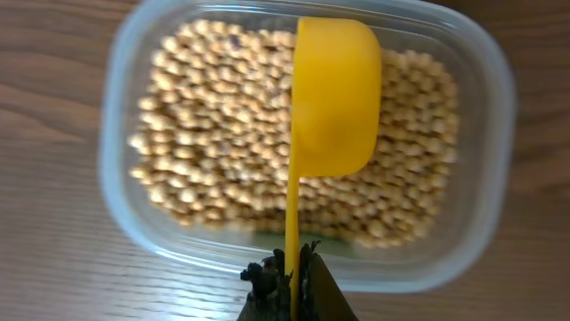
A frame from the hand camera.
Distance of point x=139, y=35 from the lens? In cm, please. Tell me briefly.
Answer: From the lens, point x=139, y=35 is about 13.1 cm away.
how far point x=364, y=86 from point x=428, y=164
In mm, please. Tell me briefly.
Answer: The distance separating point x=364, y=86 and point x=428, y=164 is roughly 60 mm.
